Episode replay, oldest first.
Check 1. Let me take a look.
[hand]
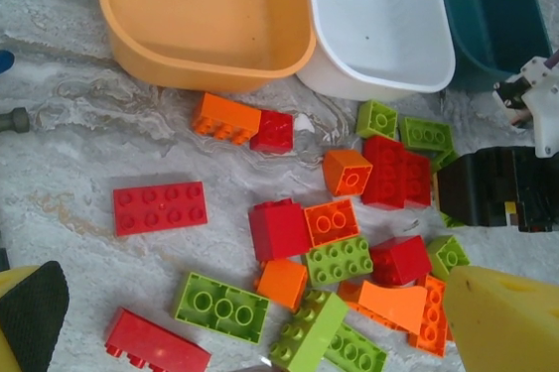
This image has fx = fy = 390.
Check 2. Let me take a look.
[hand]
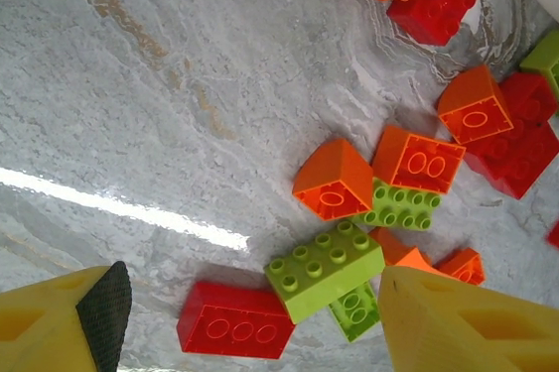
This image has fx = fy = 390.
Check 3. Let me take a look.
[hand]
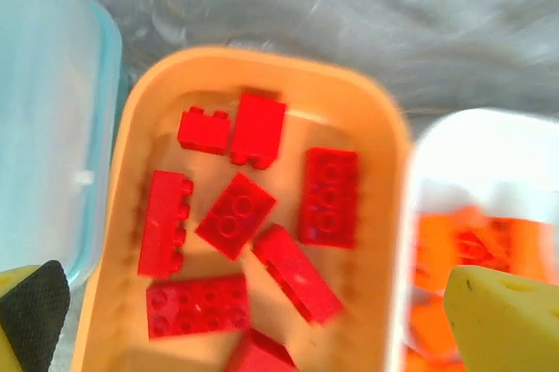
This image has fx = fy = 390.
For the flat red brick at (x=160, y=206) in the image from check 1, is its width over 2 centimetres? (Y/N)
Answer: Y
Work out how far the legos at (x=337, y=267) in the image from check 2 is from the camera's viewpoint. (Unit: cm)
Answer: 21.7
